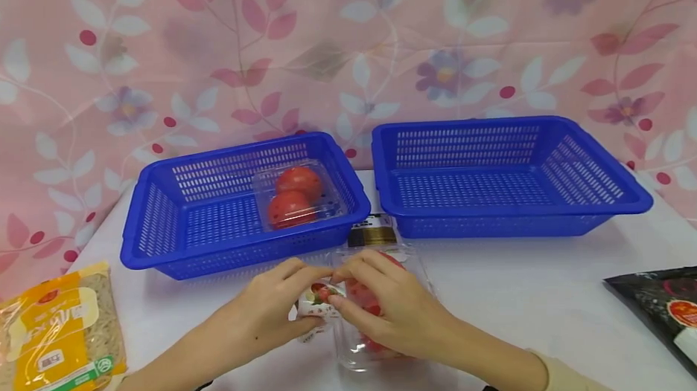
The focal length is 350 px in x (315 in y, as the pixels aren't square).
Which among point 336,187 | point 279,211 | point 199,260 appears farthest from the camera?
point 336,187

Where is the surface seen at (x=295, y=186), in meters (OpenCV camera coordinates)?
(-0.087, -0.016, 0.565)

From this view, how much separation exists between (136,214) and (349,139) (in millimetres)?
418

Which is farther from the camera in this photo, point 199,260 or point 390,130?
point 390,130

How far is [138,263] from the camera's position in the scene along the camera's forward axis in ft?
1.384

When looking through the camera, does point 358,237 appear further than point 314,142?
No

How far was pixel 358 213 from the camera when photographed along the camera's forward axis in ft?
1.614

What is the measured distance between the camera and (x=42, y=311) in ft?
1.448

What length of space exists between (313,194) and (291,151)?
0.133 meters

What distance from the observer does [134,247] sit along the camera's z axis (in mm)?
446

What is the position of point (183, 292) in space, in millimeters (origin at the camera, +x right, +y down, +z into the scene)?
(-255, 166, 510)

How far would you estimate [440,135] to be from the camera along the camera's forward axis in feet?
2.195

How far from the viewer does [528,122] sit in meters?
0.667

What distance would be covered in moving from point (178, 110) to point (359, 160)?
370 millimetres

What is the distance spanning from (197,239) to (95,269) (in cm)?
16.4

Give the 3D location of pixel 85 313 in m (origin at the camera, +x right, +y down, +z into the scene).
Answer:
(-0.362, 0.182, 0.441)

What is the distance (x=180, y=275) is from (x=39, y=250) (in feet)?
0.775

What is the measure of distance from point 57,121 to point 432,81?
602 mm

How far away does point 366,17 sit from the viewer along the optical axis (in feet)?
1.819

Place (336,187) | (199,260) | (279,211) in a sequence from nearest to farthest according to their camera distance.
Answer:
(199,260) → (279,211) → (336,187)

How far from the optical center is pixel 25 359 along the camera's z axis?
39.0 centimetres

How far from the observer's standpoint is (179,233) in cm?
58.4

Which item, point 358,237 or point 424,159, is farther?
point 424,159
